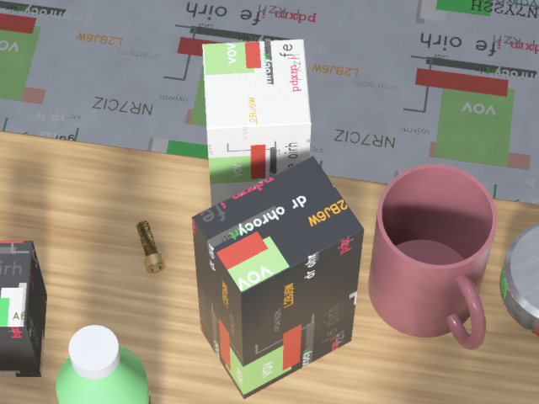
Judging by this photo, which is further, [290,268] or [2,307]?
[2,307]

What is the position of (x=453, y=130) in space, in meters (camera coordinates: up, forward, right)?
(0.094, 2.137, 0.241)

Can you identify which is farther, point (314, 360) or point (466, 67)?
point (466, 67)

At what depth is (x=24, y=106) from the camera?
215.3cm

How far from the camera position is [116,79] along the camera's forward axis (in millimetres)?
2174

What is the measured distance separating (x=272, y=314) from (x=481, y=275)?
166 millimetres

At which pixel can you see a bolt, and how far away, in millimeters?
(150, 249), 1213 millimeters

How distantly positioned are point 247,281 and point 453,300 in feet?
0.623

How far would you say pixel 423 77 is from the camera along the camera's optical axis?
2.176 metres

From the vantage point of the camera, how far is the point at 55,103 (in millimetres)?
2155

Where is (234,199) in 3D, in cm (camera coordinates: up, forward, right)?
(0.2, 104.7, -2.2)

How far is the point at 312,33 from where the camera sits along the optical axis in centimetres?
221.1

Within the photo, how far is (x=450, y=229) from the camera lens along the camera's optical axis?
1.201 metres

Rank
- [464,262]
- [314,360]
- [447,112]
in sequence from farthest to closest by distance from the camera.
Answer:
[447,112] > [314,360] > [464,262]

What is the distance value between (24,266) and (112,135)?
1021mm

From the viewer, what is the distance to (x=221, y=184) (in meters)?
1.111

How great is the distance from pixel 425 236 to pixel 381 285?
80 millimetres

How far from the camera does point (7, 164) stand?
49.68 inches
